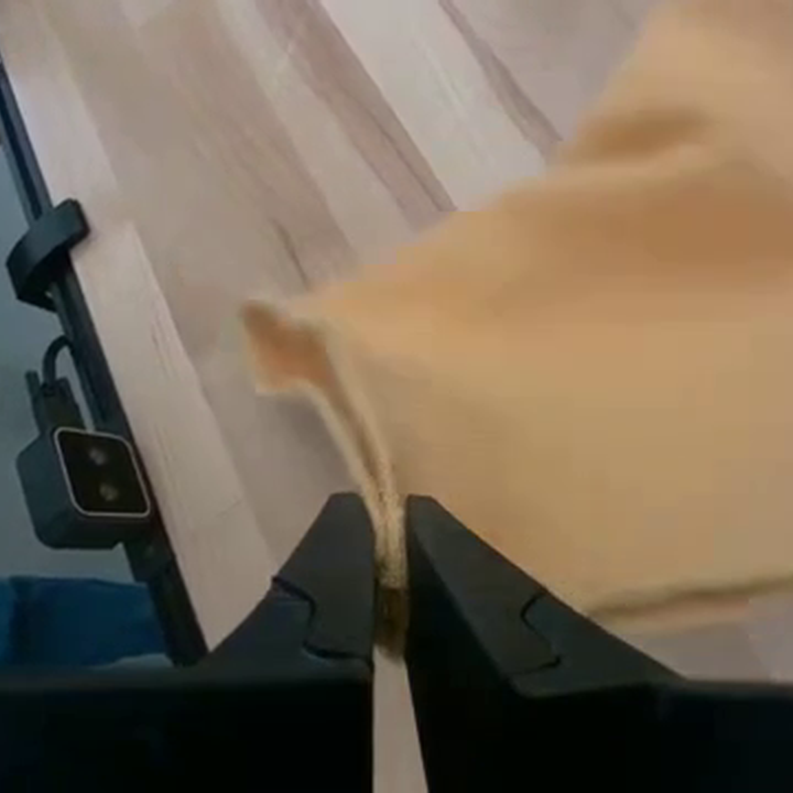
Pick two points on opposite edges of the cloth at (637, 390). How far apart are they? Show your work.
True size ≈ 19.3 cm
Edges: (637, 45), (637, 615)
Size in pixels = 615 − 45 = 570 px
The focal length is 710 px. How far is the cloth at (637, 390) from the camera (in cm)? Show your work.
Distance from the camera = focal length × true size ÷ size in pixels = 710 × 19.3 ÷ 570 = 24.0 cm
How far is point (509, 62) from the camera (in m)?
0.295
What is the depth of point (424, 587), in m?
0.083
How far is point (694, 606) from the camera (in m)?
0.220
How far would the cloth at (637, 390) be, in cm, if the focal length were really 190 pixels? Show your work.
Distance from the camera = focal length × true size ÷ size in pixels = 190 × 19.3 ÷ 570 = 6.4 cm
